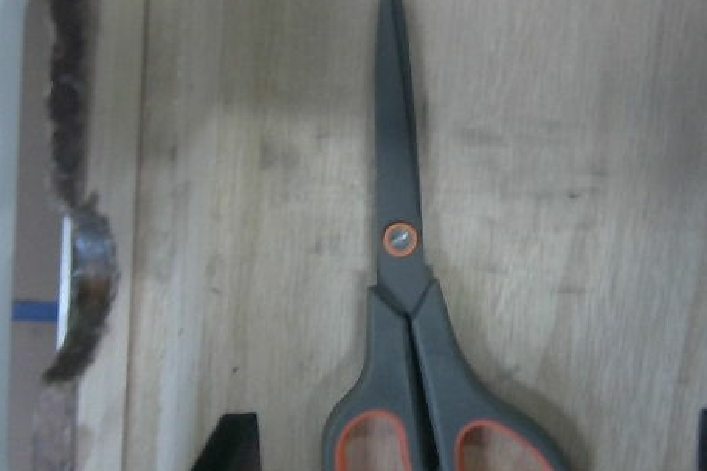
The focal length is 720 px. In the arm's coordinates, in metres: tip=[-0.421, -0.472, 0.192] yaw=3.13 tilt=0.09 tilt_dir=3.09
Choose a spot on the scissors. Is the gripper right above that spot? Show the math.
Scissors: pixel (419, 388)
Spot straight below the gripper: (439, 329)
Gap right in the image: about -0.007 m
Gap up in the image: about -0.020 m
Image right, in the arm's axes = (cos(yaw), sin(yaw)) = (cos(3.13), sin(3.13)) = (-1.000, 0.012)
Image up, in the arm's axes = (-sin(yaw), cos(yaw)) = (-0.012, -1.000)
Move = gap right * image right + gap up * image up = -0.007 * (-1.000, 0.012) + (-0.020) * (-0.012, -1.000) = (0.007, 0.020) m
Goal = tip + move = (-0.421, -0.472) + (0.007, 0.020) = (-0.414, -0.452) m
Length of the move = sqrt(0.007^2 + 0.020^2) = 0.021 m
Lined up (within 0.02 m)? 0.021 >= 0.02, so no
